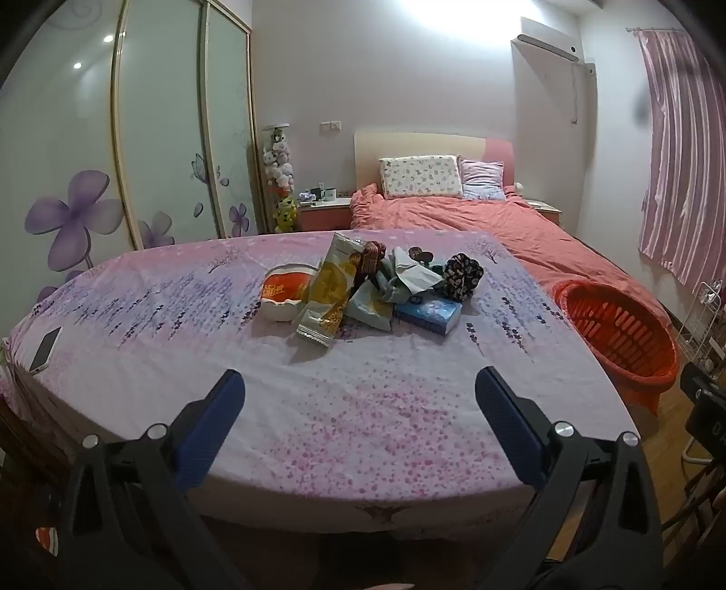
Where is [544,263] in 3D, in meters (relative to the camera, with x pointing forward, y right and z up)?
(1.080, 0.841, 0.152)

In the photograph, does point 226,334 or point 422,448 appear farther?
point 226,334

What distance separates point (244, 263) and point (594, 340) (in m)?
0.77

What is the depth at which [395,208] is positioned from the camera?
6.052ft

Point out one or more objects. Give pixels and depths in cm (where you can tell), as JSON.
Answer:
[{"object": "pink flowered cloth", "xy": [363, 431], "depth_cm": 22.1}, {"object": "gold snack wrapper", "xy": [328, 294], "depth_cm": 34.1}, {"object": "blue tissue box", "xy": [429, 312], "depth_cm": 33.4}, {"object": "black flowered scrunchie", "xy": [463, 274], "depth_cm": 36.8}, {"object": "phone", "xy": [46, 349]}, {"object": "orange-and-white bowl", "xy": [285, 292], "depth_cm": 37.4}]

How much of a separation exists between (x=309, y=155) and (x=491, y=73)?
1902 millimetres

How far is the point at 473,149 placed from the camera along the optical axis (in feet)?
6.84

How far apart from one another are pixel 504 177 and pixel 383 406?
260.4cm

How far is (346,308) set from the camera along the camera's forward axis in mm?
345

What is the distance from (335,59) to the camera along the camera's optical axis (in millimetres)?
1738

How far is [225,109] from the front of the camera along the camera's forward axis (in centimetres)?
148.7

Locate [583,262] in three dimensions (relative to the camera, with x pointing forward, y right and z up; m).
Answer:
(1.066, 1.113, 0.170)

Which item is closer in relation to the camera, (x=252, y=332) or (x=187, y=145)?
(x=252, y=332)

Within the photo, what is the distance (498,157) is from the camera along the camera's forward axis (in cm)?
210.0

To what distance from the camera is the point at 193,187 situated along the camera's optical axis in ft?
4.32

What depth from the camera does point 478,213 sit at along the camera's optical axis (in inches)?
68.69

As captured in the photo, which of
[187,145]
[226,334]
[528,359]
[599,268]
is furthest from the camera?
[187,145]

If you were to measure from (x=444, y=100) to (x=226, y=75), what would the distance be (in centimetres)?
180.8
